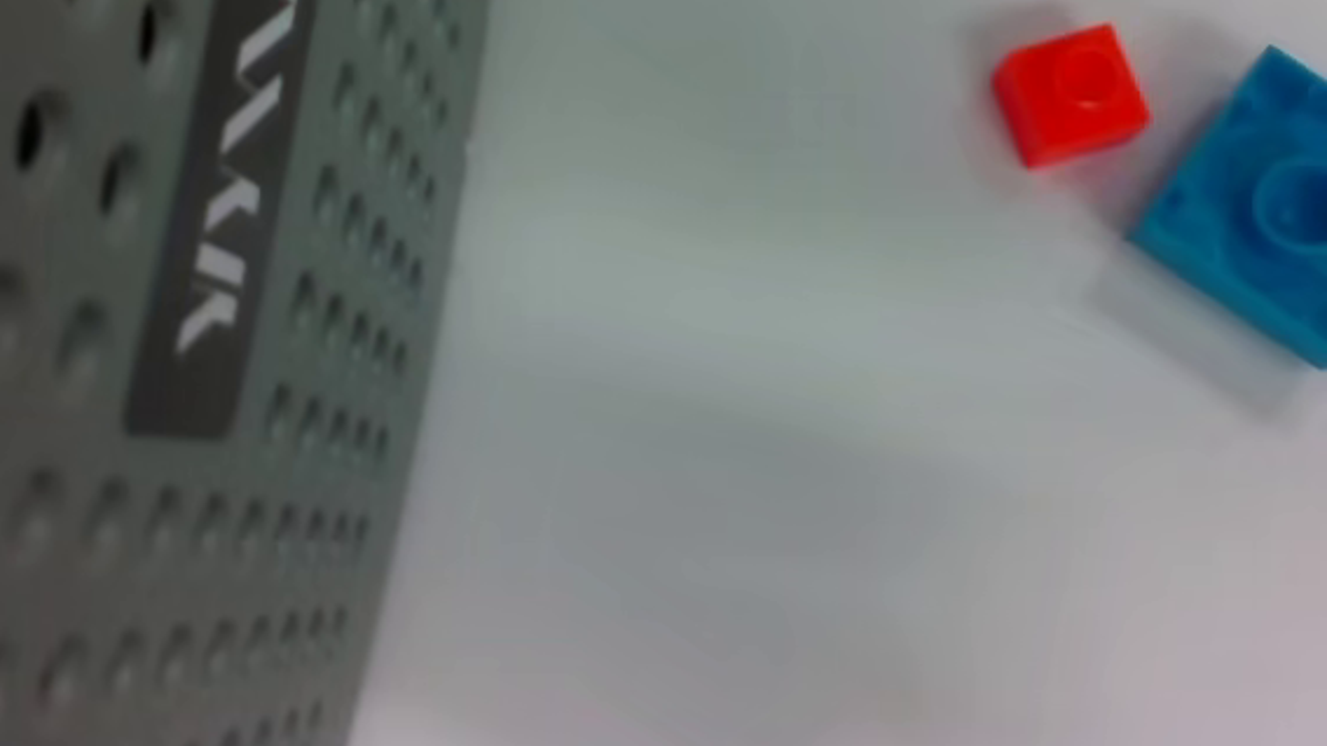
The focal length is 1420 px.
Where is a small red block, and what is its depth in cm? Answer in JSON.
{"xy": [1070, 97], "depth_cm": 19.8}
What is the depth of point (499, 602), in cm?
19.7
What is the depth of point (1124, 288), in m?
0.200
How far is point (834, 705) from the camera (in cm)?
19.0
